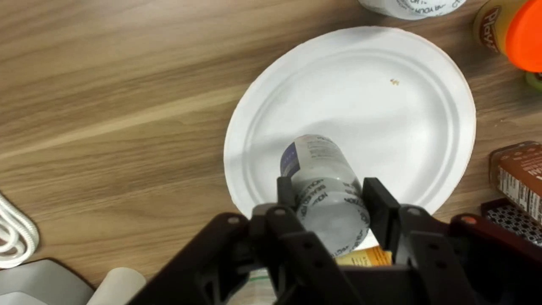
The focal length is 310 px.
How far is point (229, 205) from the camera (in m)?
0.32
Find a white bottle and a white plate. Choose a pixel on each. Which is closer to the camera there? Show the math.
White bottle: pixel (332, 211), depth ≈ 14.8 cm
White plate: pixel (366, 87), depth ≈ 25.8 cm
Depths: 14.8 < 25.8
Closer to the camera: white bottle
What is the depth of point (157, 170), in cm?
29.6
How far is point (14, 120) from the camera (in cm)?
26.8
